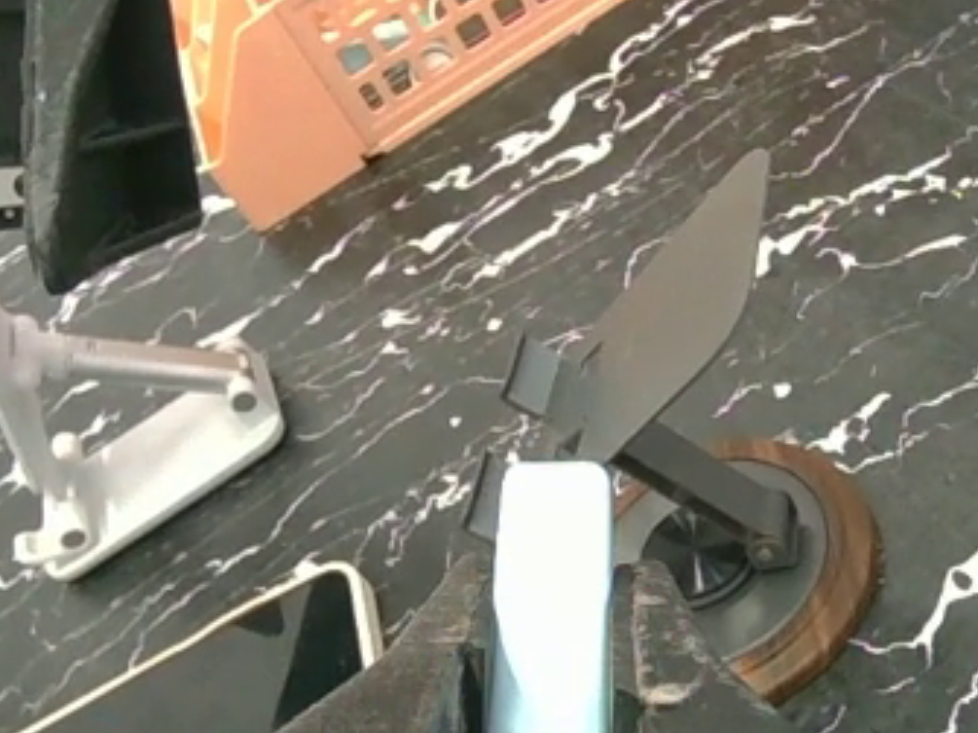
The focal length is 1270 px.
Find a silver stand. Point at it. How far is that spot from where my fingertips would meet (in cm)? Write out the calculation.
Where the fingertips would meet: at (559, 586), depth ≈ 14.9 cm
Silver stand: at (112, 489), depth ≈ 51.2 cm
Ahead = object depth - fingertip depth = 51.2 - 14.9 = 36.3 cm
Right of the fingertips ≈ -20.1 cm
Down from the fingertips ≈ 0.4 cm
Total distance = √(ahead² + right² + down²) = √(36.3² + (-20.1)² + 0.4²) = 41.5 cm
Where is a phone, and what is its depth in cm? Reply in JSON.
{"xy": [173, 716], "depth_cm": 40.7}
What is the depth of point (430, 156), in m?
0.601
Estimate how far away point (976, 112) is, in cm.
45.2
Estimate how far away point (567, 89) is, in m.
0.589
